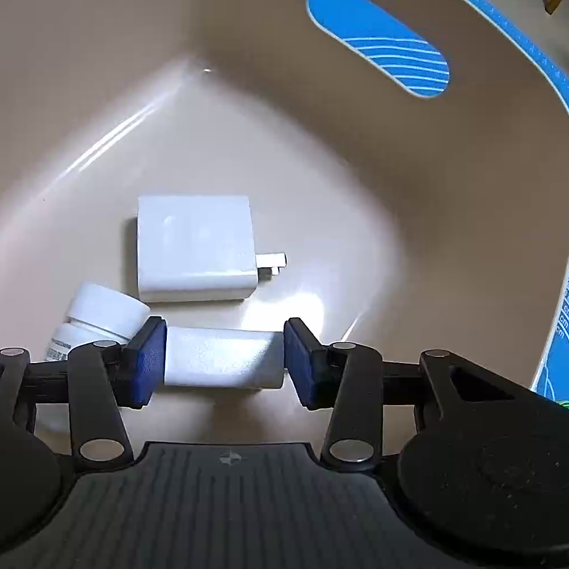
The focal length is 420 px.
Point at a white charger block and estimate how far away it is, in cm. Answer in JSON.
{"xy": [196, 242], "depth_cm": 17.9}
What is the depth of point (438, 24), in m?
0.156
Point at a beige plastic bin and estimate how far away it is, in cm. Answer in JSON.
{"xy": [151, 50], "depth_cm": 21.4}
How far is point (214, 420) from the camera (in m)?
0.178
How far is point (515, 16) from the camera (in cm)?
116.2
